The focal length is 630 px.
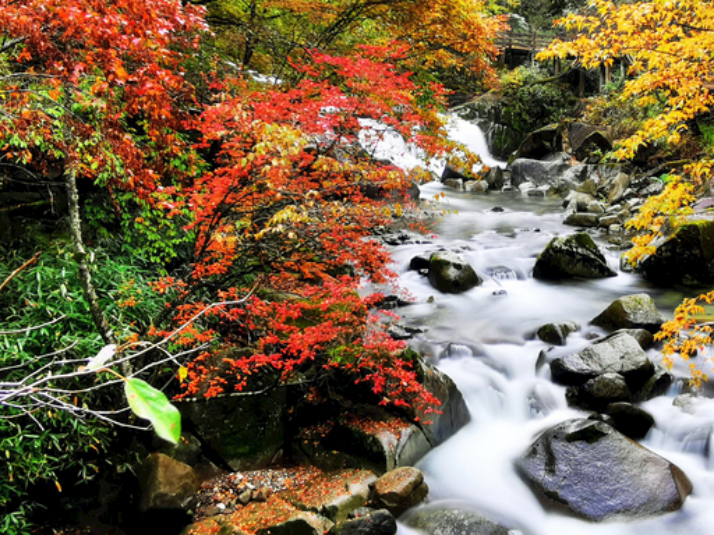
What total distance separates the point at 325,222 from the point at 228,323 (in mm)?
1585

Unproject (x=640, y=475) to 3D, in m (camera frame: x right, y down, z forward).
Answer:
(3.15, 2.30, 6.83)

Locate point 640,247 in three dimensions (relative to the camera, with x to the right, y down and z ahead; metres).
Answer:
(3.23, -0.22, 6.73)

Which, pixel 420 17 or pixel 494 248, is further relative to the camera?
pixel 494 248

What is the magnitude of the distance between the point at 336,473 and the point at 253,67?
6074mm

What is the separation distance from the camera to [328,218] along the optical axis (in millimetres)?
6908

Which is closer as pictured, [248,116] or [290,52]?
[248,116]

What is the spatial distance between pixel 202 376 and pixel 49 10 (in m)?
3.58

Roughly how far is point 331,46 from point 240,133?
4.11m

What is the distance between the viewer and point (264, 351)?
23.9 ft

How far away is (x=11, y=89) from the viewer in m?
5.43

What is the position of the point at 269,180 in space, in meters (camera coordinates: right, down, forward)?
(-0.79, -0.89, 6.49)

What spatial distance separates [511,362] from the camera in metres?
9.44

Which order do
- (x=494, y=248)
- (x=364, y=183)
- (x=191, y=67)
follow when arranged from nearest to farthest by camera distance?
(x=364, y=183)
(x=191, y=67)
(x=494, y=248)

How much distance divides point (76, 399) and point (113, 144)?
227cm

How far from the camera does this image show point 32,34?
16.2 feet

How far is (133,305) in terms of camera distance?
7.36 m

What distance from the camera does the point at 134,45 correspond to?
511cm

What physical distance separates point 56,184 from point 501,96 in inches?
740

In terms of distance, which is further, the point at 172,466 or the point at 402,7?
the point at 402,7

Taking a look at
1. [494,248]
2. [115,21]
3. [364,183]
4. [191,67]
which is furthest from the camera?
[494,248]

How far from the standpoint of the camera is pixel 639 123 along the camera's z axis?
17.4 meters

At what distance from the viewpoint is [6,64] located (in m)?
5.38
